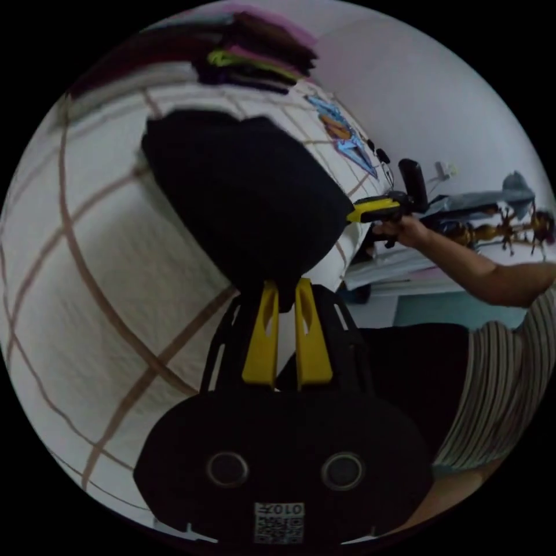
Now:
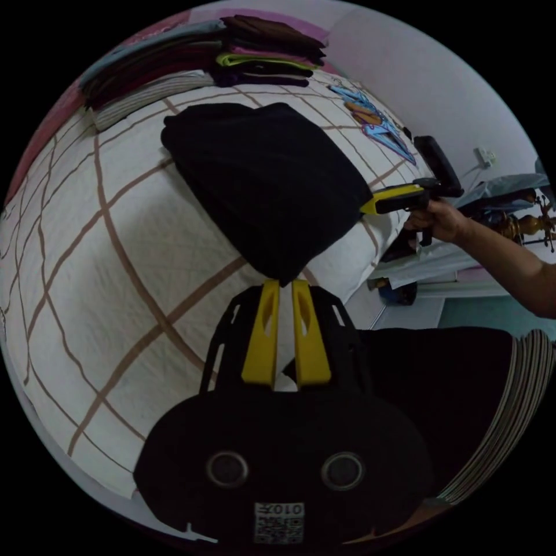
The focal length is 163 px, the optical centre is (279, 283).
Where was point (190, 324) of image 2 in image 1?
[186, 361]
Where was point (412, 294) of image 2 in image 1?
[367, 293]
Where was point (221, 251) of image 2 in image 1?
[210, 280]
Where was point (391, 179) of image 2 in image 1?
[357, 195]
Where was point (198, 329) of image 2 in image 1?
[195, 366]
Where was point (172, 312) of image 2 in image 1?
[163, 351]
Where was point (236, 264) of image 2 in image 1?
[227, 293]
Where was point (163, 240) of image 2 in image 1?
[143, 269]
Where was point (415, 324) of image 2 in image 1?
[372, 320]
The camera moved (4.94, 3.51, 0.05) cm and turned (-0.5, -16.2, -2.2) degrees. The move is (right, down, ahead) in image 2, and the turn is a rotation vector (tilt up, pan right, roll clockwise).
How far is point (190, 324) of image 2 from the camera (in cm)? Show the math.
Same point in image 1: (186, 361)
Lens distortion: too large to triangulate
Estimated depth ≈ 18.5 cm
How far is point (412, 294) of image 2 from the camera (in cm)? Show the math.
Same point in image 1: (367, 293)
Lens distortion: too large to triangulate
Estimated depth ≈ 120.1 cm
